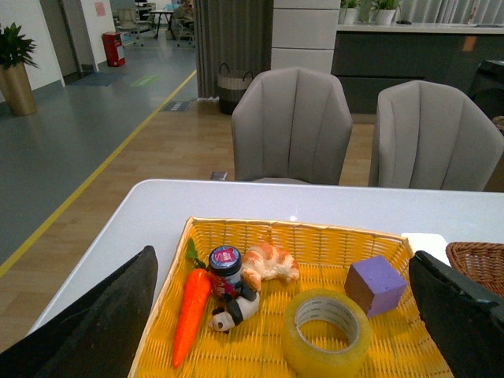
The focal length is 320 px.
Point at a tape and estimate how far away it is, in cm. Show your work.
Position in the image: (315, 358)
Endpoints: (283, 333), (370, 333)
Span in the image = 370 - 283 = 87 px
Real span ~ 10.6 cm
Distance from the camera = focal length * real span / span in the image = 320 * 10.6 / 87 = 39.0 cm
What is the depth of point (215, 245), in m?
0.54
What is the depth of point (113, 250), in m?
0.59
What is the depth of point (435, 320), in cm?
8.5
